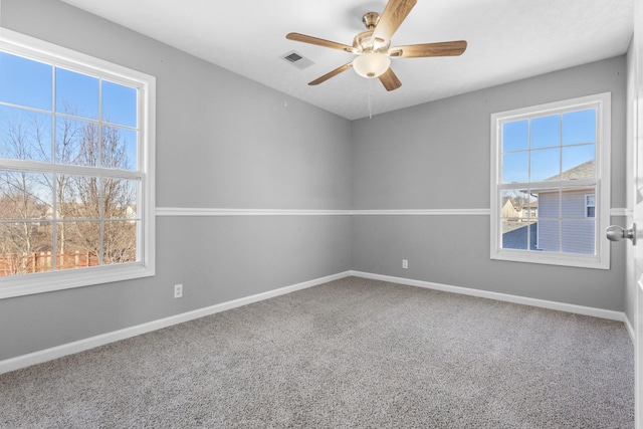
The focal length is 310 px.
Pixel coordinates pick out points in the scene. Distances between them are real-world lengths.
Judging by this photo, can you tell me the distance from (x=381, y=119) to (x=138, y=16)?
318 centimetres

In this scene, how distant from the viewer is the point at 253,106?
11.4 feet

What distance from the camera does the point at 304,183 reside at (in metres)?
4.16

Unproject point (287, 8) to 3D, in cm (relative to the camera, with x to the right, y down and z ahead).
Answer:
(-25, -150, 226)

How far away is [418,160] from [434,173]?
29cm

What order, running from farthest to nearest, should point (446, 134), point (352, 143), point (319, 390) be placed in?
point (352, 143) > point (446, 134) > point (319, 390)

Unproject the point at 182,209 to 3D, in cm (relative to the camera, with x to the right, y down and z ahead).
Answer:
(-128, -5, 284)

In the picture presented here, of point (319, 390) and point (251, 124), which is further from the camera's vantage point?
point (251, 124)

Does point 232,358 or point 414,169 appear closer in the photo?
point 232,358

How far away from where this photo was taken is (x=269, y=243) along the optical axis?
368 centimetres

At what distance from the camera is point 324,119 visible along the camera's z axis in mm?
4441

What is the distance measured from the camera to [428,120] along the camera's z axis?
4.11 metres

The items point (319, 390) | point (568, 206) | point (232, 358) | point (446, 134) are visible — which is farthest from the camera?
point (446, 134)

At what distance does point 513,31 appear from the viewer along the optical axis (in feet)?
8.25

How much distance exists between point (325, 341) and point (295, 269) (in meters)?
1.65

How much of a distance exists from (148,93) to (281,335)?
231 cm

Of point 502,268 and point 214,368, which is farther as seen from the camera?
point 502,268

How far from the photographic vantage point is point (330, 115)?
14.9 ft

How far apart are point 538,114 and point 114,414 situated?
439 cm

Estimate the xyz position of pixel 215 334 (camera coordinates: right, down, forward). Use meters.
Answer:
(-0.88, 0.99, 2.56)

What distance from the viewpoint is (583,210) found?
3.15 m

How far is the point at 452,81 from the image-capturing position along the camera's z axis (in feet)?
11.4

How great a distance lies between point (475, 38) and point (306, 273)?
10.3 feet
